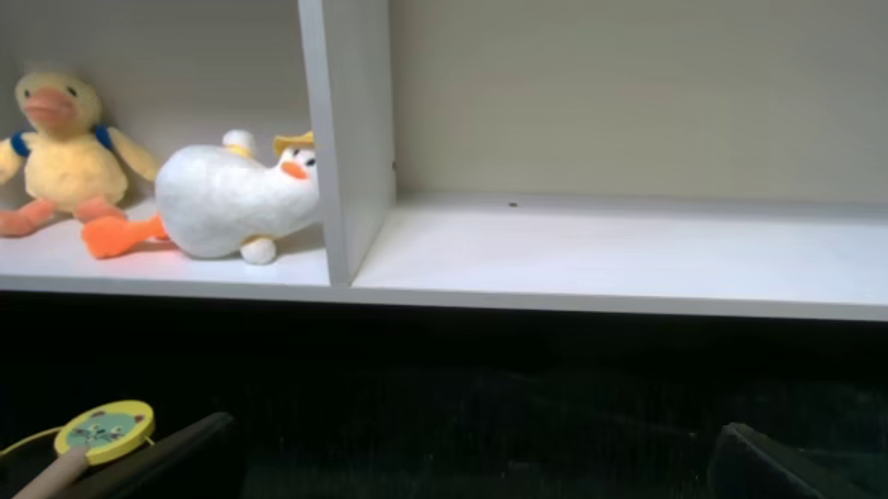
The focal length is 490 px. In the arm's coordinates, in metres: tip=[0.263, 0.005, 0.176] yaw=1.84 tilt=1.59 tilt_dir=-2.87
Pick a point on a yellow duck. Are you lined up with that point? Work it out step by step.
Yellow duck: at (75, 175)
Spot straight below the gripper: below the picture
Error right in the picture ≈ -0.315 m
Error up in the picture ≈ 0.290 m
Picture right, in the arm's axes = (cos(yaw), sin(yaw)) = (cos(1.84), sin(1.84)) = (-0.266, 0.964)
Picture up, in the arm's axes = (-sin(yaw), cos(yaw)) = (-0.964, -0.266)
Move = error right × picture right + error up × picture up = -0.315 × (-0.266, 0.964) + 0.290 × (-0.964, -0.266) = (-0.196, -0.381) m
Target = tip + move = (0.263, 0.005) + (-0.196, -0.381) = (0.067, -0.376) m
Distance to move = √((-0.196)² + (-0.381)²) = 0.428 m
Lined up (within 0.02 m)? 0.428 ≥ 0.02, so no
